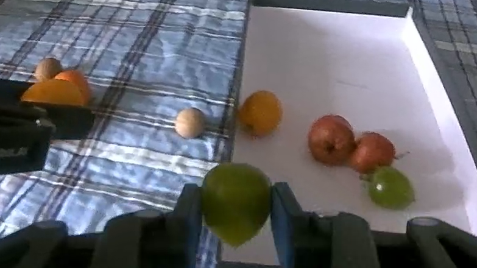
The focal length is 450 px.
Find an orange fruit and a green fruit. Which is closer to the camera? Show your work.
Orange fruit: pixel (261, 114), depth: about 33.3 cm
Green fruit: pixel (389, 189), depth: about 27.4 cm
Compare the depths: 27.4 < 33.3
Answer: green fruit
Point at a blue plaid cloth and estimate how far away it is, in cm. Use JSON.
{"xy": [152, 21], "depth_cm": 48.7}
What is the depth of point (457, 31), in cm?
47.3
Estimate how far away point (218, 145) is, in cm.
34.4
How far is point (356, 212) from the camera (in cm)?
28.6
